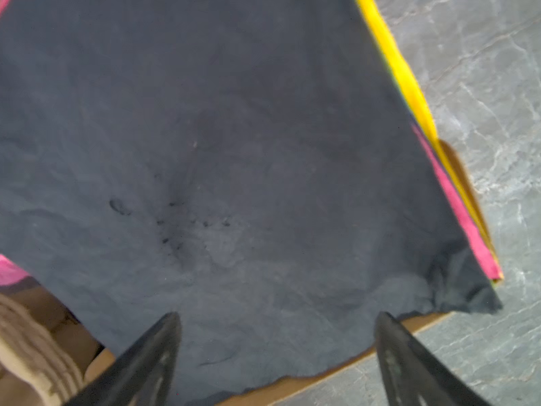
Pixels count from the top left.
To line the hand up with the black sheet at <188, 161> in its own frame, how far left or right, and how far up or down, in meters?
Left 0.037 m, up 0.057 m.

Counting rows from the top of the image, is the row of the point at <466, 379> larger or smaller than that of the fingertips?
Larger.

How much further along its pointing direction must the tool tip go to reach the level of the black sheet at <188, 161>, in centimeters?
3.0 cm.

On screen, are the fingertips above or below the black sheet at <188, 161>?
Below.

